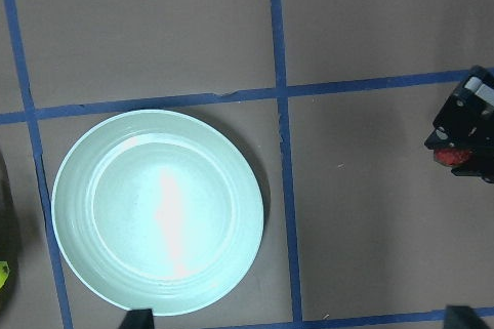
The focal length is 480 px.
Operator: which is nearer, the plate or the held strawberry
Tell me briefly.
Robot: The held strawberry.
Operator: Can I get the width of the plate? Answer in a sentence.
Robot: It's about 19.8 cm across.
